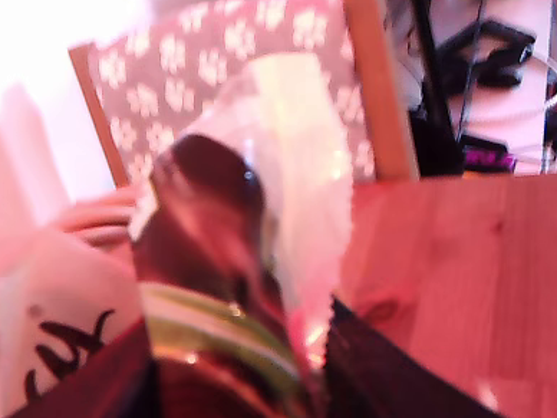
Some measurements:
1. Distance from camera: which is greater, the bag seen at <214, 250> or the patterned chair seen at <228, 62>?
the patterned chair
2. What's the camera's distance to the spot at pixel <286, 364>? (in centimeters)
about 8.9 cm
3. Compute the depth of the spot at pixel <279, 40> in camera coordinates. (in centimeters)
about 57.3 cm
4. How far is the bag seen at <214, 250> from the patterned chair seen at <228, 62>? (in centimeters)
about 53.8 cm
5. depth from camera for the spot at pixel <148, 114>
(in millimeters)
about 672 mm
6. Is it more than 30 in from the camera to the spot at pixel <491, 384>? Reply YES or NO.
NO
